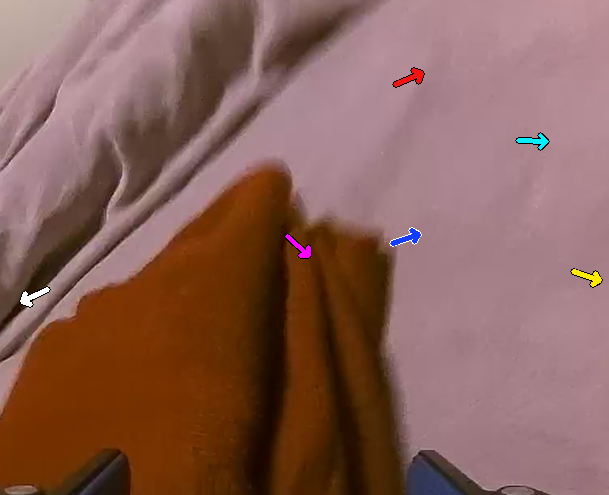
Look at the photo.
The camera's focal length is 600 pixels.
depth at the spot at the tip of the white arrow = 562 millimetres.
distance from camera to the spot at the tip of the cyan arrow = 223 millimetres.
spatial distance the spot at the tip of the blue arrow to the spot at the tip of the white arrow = 460 millimetres.
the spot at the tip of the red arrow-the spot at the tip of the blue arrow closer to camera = The spot at the tip of the blue arrow.
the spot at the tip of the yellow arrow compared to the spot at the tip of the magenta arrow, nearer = The spot at the tip of the yellow arrow.
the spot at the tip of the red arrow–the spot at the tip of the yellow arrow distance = 179 millimetres.
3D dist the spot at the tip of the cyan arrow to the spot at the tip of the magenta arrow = 105 millimetres.
